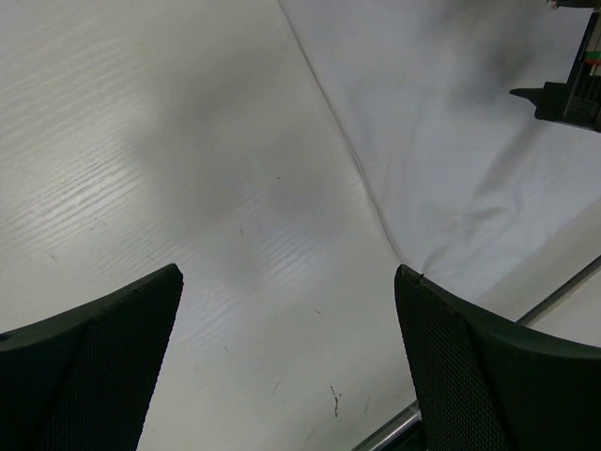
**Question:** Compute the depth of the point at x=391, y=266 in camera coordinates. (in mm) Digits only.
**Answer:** 335

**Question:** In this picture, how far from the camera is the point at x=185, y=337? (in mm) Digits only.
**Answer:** 294

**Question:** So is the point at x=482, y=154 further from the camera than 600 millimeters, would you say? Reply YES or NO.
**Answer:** NO.

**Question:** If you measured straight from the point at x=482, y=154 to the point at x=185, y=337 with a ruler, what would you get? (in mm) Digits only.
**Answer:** 299

